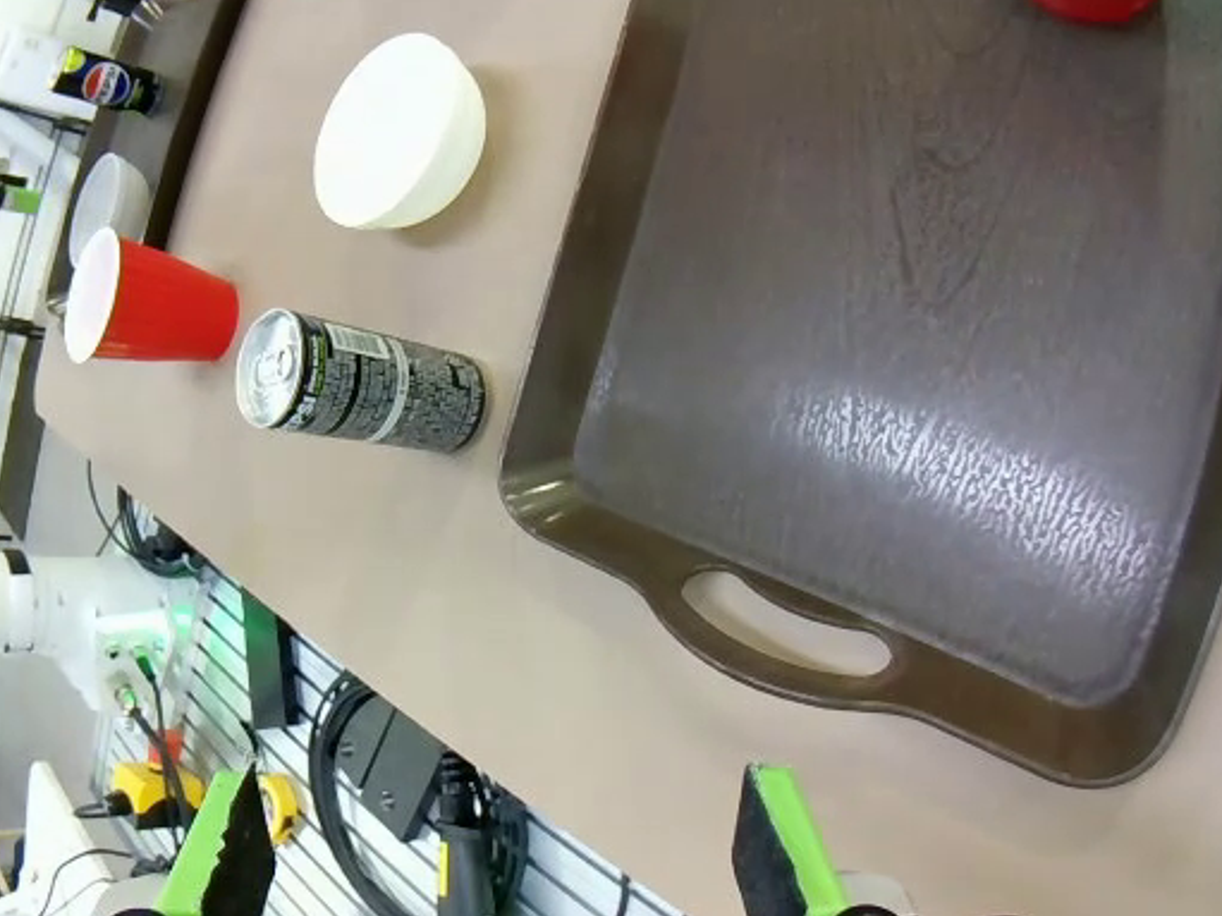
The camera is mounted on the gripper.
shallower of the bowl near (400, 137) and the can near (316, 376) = can
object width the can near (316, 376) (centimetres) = 4.8
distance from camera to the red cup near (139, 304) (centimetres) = 54.5
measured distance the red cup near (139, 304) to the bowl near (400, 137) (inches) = 9.3
